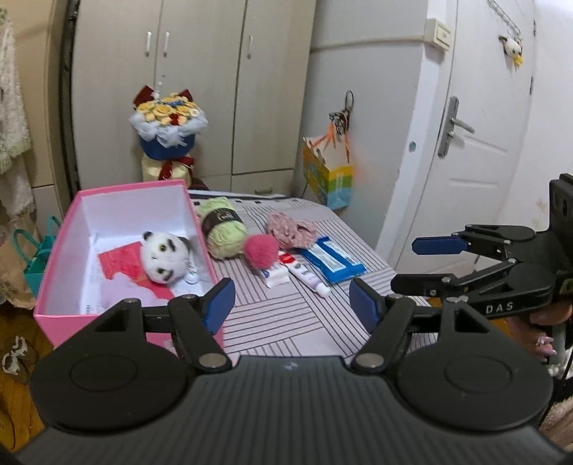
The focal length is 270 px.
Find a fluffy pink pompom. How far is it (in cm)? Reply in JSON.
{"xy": [261, 247], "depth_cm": 41.8}
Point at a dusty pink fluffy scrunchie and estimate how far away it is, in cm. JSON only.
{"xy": [293, 234], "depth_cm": 48.4}
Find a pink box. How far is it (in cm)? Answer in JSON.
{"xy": [104, 218], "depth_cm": 40.7}
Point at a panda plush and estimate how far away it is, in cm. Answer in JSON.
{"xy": [165, 252], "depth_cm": 34.2}
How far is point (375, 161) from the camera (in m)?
0.883
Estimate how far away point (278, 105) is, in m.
1.175
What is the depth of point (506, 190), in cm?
113.0
